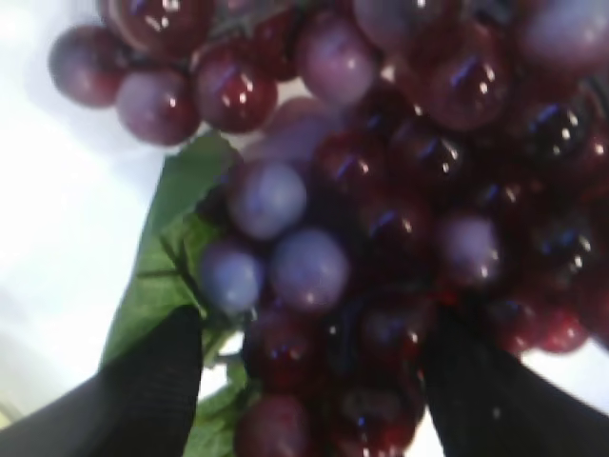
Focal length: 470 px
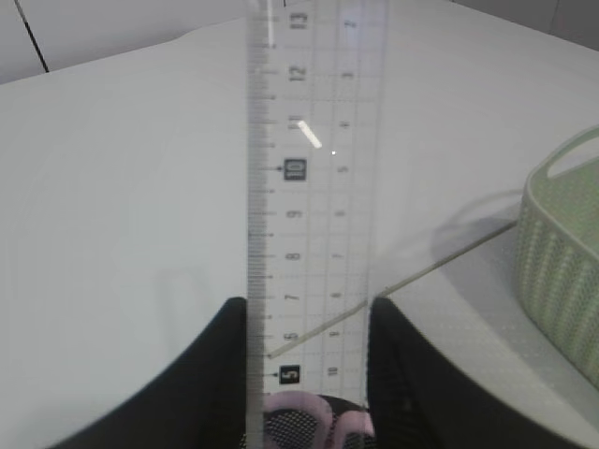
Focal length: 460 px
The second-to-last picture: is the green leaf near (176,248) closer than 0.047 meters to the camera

No

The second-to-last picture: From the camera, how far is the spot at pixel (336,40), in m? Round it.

Estimated at 0.09 meters.

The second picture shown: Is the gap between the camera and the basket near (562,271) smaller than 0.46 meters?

Yes

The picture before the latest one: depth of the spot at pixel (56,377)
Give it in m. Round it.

The camera is 0.15 meters from the spot at pixel (56,377).

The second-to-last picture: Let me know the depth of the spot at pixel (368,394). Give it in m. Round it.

0.09 meters, roughly.

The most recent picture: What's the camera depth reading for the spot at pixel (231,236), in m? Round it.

0.38 meters.

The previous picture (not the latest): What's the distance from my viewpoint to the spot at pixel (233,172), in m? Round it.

Roughly 0.10 meters from the viewpoint.

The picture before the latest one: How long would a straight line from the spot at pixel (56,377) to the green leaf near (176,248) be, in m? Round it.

I'd say 0.08 meters.

